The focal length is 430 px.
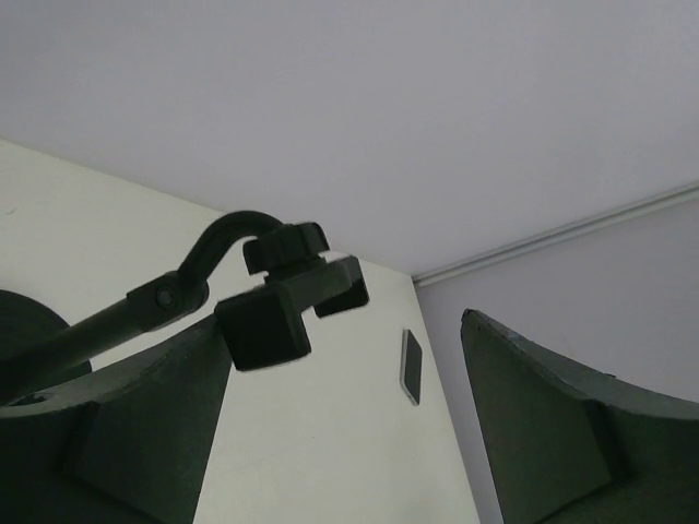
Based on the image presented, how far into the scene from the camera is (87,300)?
29.9 centimetres

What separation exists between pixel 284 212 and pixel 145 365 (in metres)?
0.430

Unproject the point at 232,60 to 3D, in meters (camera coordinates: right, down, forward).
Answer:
(-0.077, -0.133, 0.271)

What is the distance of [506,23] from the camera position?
0.299 metres

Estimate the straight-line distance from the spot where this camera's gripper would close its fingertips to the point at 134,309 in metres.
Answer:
0.101

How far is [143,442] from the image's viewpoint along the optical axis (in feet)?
0.282

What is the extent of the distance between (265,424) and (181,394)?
13.37 inches

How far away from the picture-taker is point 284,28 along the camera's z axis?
258mm

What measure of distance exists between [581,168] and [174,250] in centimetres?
56.2

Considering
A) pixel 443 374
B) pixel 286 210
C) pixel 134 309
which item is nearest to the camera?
pixel 134 309

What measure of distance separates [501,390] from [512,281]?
37.10 inches

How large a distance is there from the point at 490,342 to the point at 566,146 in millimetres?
502

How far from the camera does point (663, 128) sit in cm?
55.0

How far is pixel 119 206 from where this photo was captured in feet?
1.147

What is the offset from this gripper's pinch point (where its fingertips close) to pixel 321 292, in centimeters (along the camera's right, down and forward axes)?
(-1.0, -0.9, 0.9)

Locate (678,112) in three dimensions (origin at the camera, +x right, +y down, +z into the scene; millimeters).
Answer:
(399, -190, 518)

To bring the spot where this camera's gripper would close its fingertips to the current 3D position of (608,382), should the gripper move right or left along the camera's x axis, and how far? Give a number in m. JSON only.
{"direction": "right", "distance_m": 0.052}

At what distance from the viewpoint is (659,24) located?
347mm

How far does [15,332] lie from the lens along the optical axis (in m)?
0.242

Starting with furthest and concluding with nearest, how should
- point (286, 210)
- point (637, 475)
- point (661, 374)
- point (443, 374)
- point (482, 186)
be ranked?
point (443, 374) > point (661, 374) > point (482, 186) > point (286, 210) > point (637, 475)

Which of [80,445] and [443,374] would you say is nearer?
[80,445]

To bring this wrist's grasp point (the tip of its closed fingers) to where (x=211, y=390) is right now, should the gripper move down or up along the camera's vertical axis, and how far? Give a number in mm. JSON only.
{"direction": "down", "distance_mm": 18}

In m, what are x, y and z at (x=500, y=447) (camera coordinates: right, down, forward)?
(0.039, 0.046, 0.111)

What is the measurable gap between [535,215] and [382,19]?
62.6 cm

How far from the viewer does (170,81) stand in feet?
0.906

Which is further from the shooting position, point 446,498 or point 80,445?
point 446,498

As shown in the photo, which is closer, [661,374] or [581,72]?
[581,72]
